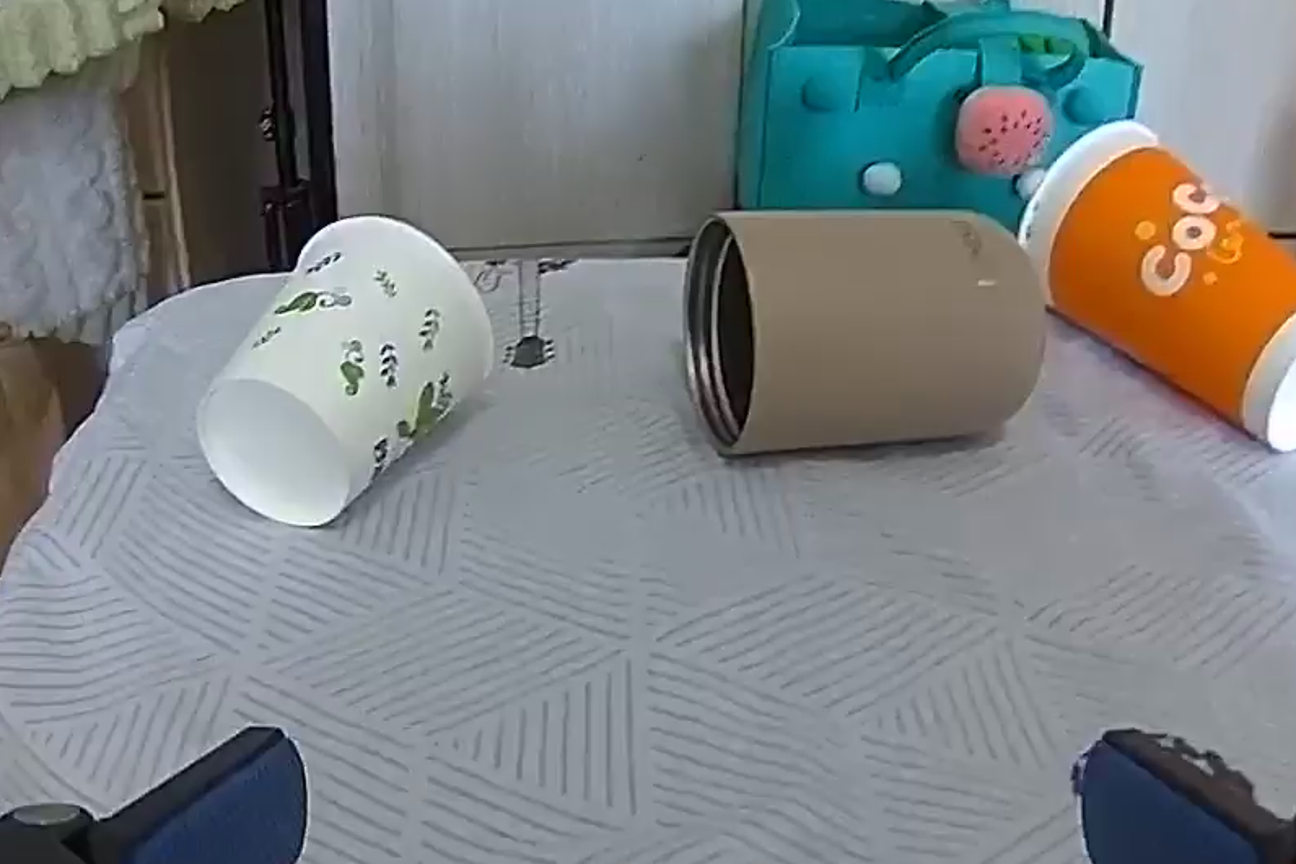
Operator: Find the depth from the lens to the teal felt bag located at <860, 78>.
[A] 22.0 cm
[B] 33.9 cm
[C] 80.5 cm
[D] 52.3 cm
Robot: C
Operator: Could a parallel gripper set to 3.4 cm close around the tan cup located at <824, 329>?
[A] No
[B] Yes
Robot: A
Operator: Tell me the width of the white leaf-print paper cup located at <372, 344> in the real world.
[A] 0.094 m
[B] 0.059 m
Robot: B
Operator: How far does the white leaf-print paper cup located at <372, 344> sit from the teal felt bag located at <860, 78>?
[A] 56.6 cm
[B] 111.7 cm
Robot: A
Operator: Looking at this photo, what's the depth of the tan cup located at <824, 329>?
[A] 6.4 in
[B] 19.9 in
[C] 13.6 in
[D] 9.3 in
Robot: C
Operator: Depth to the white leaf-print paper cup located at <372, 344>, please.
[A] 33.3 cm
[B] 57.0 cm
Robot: A
